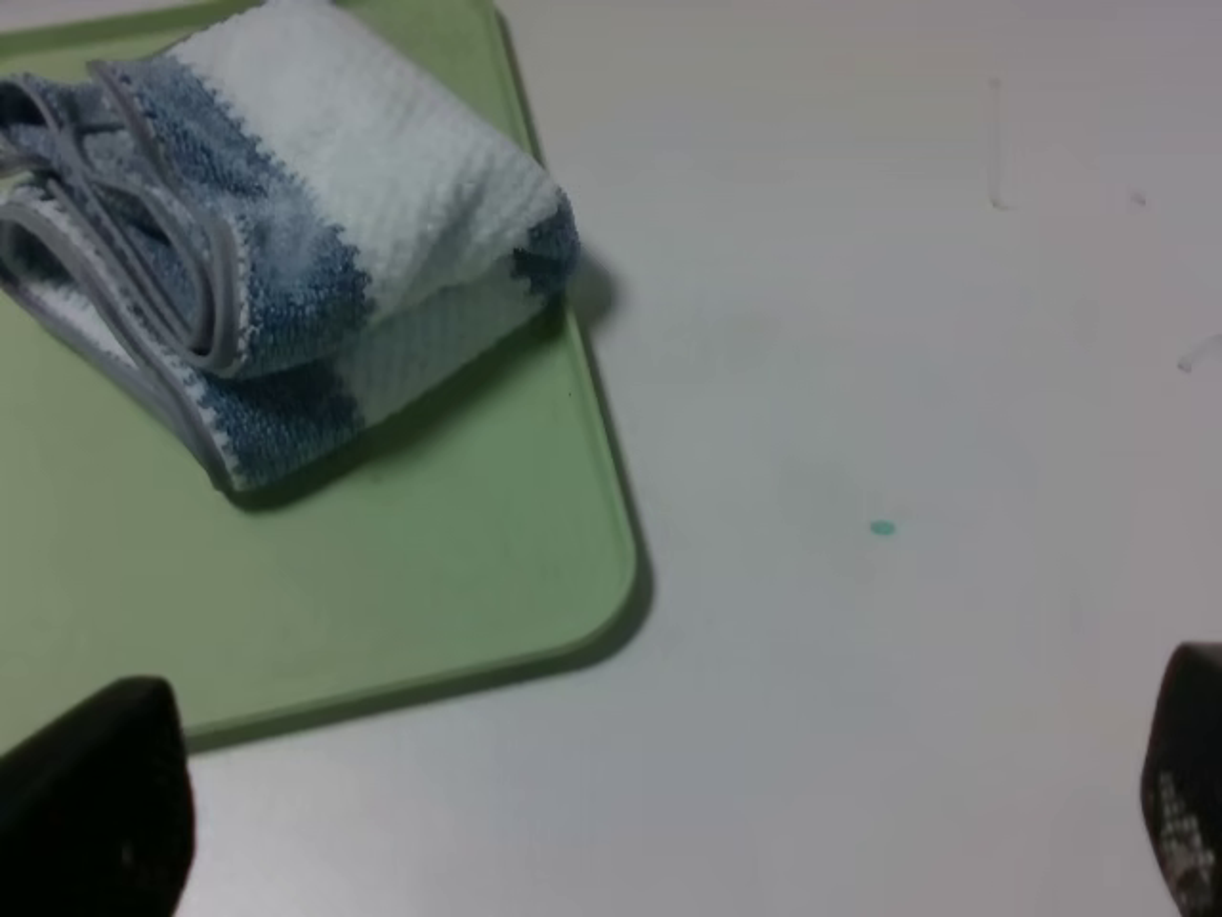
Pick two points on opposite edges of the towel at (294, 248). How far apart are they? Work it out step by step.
Physical span ≈ 17.1 cm
Edges: (92, 63), (438, 380)
Span in the image = √((438 − 92)² + (380 − 63)²) = 469 px
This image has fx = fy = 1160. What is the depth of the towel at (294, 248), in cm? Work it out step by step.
Depth = focal length × physical span ÷ span in the image = 1160 × 17.1 ÷ 469 = 42.3 cm
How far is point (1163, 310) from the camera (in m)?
0.460
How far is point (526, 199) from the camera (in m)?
0.432
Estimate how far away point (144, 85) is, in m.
0.438
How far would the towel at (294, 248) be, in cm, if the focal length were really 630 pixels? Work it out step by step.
Depth = focal length × physical span ÷ span in the image = 630 × 17.1 ÷ 469 = 23.0 cm
